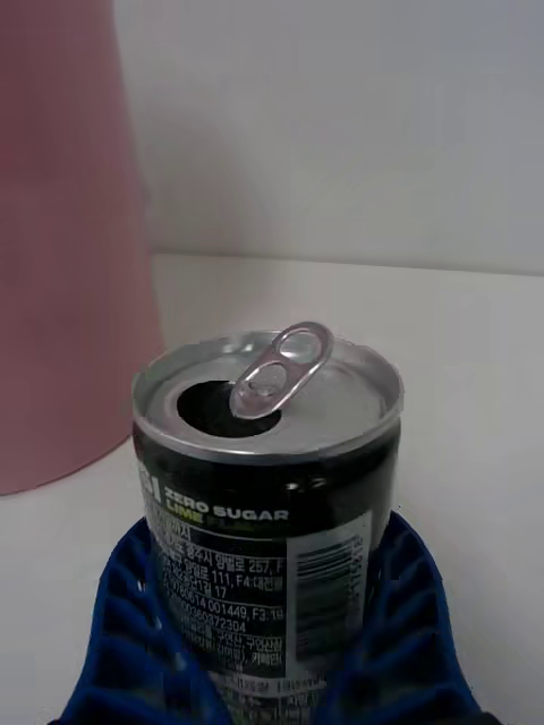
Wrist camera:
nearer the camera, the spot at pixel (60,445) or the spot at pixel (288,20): The spot at pixel (60,445)
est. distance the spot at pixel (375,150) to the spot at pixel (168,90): 14.3 cm
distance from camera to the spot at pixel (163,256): 36.8 cm
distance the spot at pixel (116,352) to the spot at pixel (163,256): 19.9 cm
